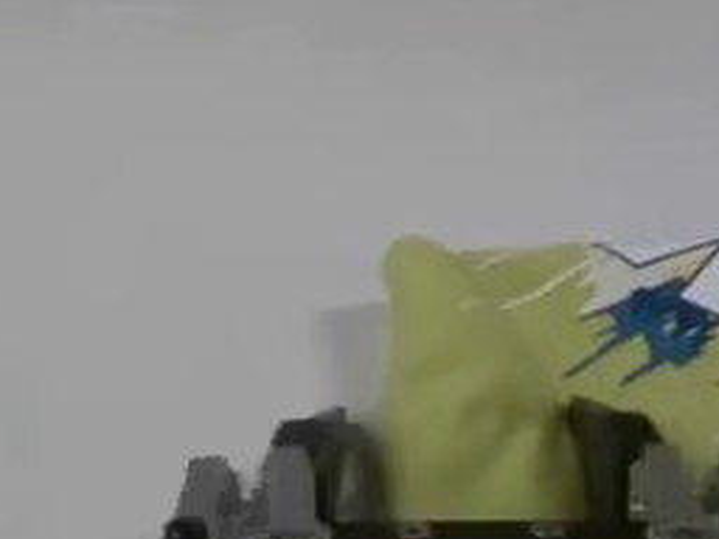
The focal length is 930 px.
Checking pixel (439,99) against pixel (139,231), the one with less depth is pixel (139,231).
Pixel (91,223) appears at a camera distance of 33 cm.
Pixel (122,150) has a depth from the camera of 37 cm.
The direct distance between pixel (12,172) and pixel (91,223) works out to 5 cm.
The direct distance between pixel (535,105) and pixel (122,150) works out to 17 cm.
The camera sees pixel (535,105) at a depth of 40 cm.
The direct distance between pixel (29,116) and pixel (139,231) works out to 11 cm.
